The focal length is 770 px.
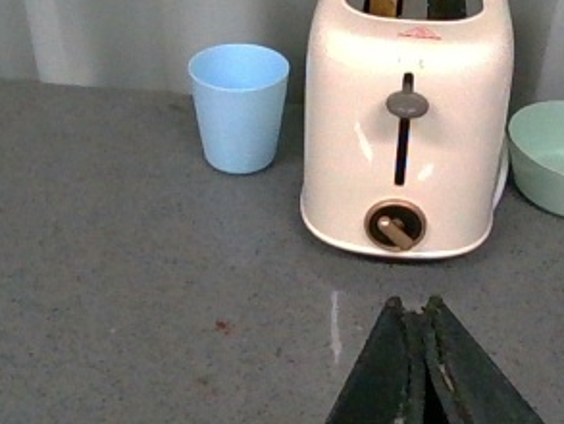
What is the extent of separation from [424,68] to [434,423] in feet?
1.214

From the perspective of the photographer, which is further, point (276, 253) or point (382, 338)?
point (276, 253)

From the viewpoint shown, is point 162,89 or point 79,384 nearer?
point 79,384

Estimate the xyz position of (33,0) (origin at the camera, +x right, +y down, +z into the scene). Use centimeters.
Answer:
(-22.0, -18.8, 68.8)

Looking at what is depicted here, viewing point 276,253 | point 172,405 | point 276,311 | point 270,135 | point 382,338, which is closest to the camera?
point 382,338

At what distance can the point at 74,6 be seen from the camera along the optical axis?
69.4 cm

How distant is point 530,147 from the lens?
63.8 centimetres

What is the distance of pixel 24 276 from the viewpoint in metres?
0.525

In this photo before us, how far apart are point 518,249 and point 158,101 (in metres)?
0.366

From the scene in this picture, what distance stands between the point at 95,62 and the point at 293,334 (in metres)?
0.385

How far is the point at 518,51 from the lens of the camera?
0.676 meters

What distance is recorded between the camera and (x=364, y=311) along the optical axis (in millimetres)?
497

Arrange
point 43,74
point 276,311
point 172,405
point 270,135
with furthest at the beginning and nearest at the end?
point 43,74
point 270,135
point 276,311
point 172,405

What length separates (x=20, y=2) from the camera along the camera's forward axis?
72.4 centimetres

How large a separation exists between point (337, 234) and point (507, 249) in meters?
0.130

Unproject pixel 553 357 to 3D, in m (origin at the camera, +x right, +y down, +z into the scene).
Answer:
(0.166, 0.088, 0.463)

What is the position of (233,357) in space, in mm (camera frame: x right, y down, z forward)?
(-28, 85, 464)

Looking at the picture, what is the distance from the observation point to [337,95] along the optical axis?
45.3 centimetres

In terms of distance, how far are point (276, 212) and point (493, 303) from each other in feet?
0.573

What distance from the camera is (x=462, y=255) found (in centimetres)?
54.3

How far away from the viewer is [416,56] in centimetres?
43.0

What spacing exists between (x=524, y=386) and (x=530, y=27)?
0.346m

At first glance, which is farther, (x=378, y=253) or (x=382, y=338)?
(x=378, y=253)
